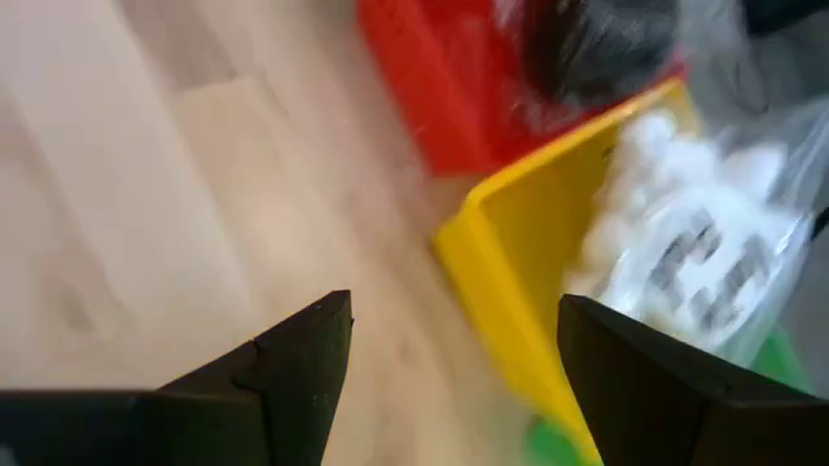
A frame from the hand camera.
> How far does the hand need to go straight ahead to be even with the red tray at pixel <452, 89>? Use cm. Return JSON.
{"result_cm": 6.8}
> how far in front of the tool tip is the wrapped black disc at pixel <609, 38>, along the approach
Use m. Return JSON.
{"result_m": 0.124}
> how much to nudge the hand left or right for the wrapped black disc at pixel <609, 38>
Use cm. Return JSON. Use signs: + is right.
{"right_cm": 8.2}
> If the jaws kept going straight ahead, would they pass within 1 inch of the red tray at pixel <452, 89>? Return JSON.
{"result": false}
